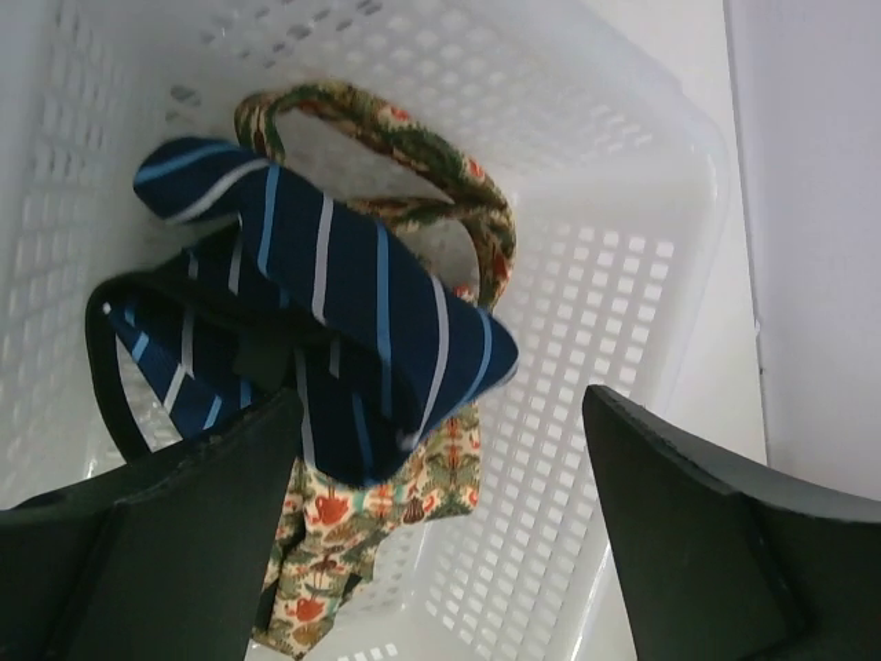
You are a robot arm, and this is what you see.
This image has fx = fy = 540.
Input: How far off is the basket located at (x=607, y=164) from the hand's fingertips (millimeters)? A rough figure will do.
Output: I estimate 163mm.
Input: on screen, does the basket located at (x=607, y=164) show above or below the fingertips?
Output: The basket located at (x=607, y=164) appears above the fingertips in the photo.
